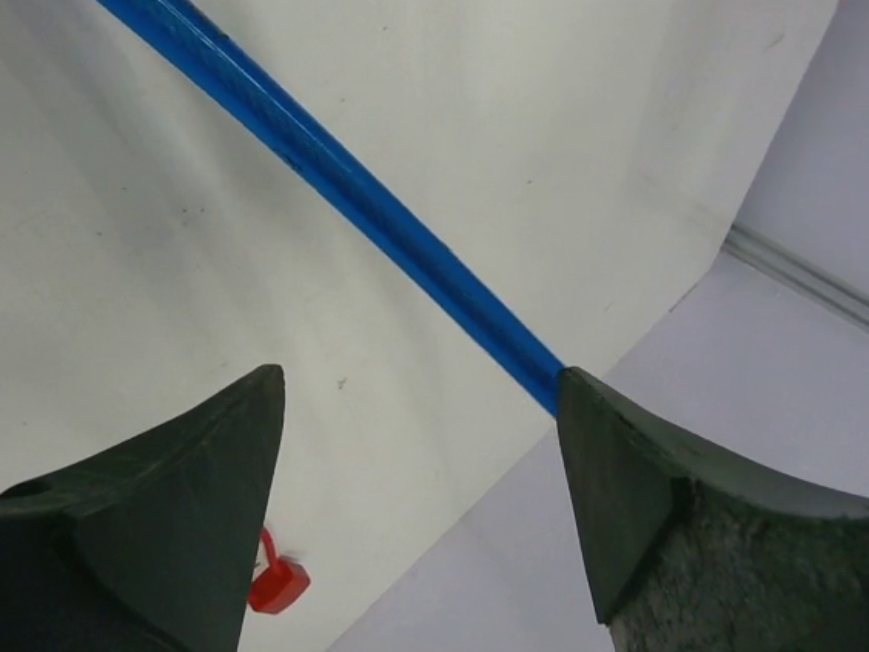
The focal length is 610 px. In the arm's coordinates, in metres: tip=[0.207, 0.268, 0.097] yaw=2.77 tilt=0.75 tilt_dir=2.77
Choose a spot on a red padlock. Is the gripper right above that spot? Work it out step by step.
Red padlock: pixel (281, 583)
Where the gripper would land: (220, 198)
Error right in the picture ~ -0.048 m (measured in the arm's xy plane; from this camera angle, the point appears right of the landing spot)
Error up in the picture ~ -0.284 m
Picture right, in the arm's axes = (cos(yaw), sin(yaw)) = (cos(2.77), sin(2.77)) = (-0.932, 0.363)
Picture up, in the arm's axes = (-sin(yaw), cos(yaw)) = (-0.363, -0.932)
Move = error right * picture right + error up * picture up = -0.048 * (-0.932, 0.363) + (-0.284) * (-0.363, -0.932) = (0.148, 0.247) m
New position = tip + move = (0.207, 0.268) + (0.148, 0.247) = (0.355, 0.515) m
Distance to move = sqrt(0.148**2 + 0.247**2) = 0.288 m
Lined up (within 0.02 m)? 0.288 >= 0.02, so no
